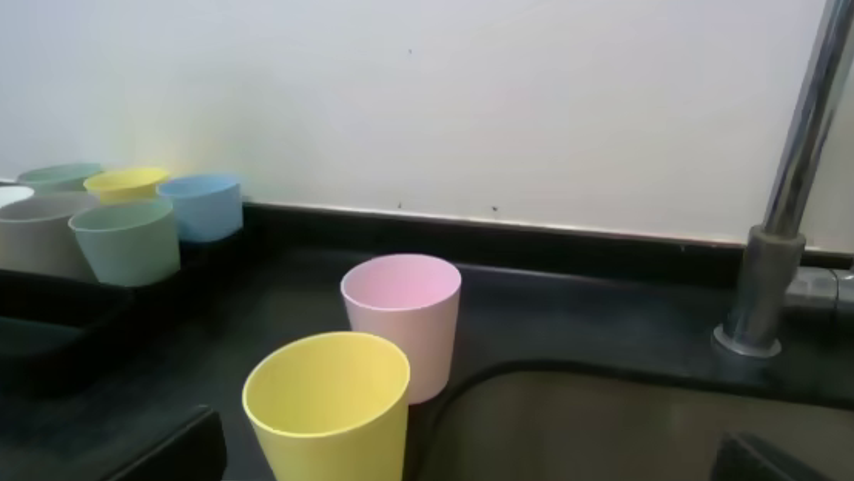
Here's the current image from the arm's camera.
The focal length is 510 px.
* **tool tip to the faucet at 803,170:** 34.7 centimetres
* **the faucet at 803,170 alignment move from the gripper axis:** right: 22.2 centimetres, then down: 2.6 centimetres
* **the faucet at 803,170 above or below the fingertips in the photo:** above
